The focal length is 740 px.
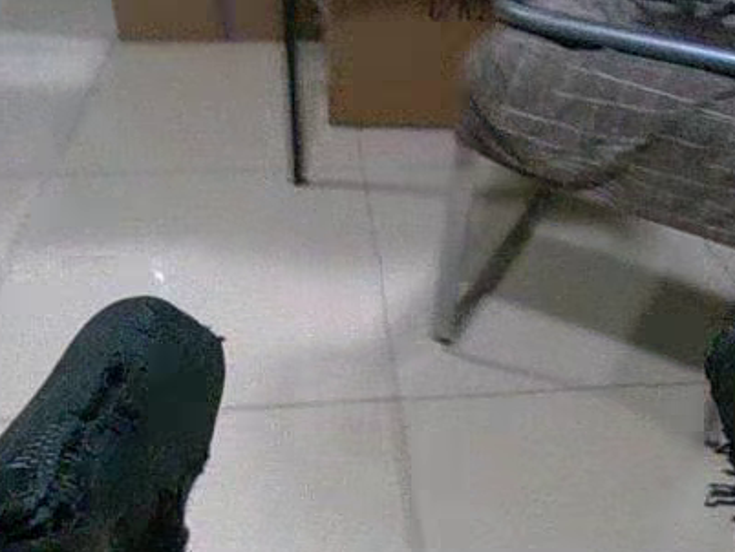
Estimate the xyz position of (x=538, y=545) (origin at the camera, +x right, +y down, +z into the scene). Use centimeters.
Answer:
(17.6, 27.8, 75.3)

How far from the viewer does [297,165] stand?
1235mm

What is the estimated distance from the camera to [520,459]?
834mm

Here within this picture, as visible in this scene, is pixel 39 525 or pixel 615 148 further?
pixel 615 148

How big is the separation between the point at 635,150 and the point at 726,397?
2.019 ft

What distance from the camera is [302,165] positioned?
4.080ft

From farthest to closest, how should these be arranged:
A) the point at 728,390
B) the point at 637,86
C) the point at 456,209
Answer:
the point at 456,209
the point at 637,86
the point at 728,390

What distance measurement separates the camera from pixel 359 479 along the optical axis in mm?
818

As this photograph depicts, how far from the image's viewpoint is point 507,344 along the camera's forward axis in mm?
969

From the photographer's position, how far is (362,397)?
905 mm

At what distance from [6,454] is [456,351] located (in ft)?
2.98

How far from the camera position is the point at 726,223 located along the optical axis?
0.66m

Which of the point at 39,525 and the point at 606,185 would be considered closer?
the point at 39,525

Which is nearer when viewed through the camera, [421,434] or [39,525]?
[39,525]

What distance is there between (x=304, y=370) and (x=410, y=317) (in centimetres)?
16.7

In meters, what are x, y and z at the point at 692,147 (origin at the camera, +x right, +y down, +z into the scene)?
(0.288, -0.114, 0.642)

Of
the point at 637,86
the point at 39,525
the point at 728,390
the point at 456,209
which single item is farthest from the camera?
the point at 456,209

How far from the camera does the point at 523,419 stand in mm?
876

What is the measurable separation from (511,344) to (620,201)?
31.6 cm

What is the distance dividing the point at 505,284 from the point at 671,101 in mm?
454

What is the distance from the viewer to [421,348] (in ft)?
3.17

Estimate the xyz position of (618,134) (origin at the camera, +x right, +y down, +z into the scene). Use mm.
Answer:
(229, -129, 665)

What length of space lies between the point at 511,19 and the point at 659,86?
17.3cm
